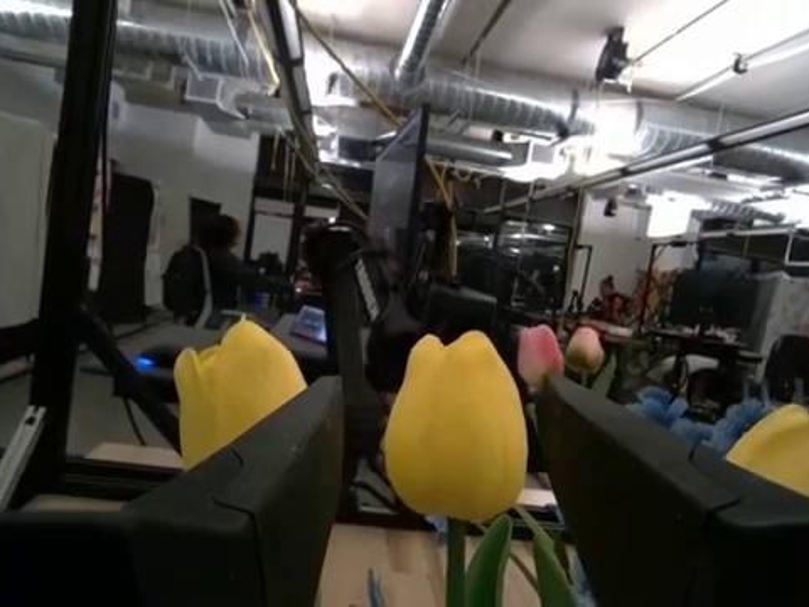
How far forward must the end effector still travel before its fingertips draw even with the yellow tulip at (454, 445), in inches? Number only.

0.5

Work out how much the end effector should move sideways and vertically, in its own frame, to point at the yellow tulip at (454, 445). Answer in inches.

right 0.1 and down 0.8

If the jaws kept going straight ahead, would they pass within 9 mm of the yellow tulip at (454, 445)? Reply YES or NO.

NO

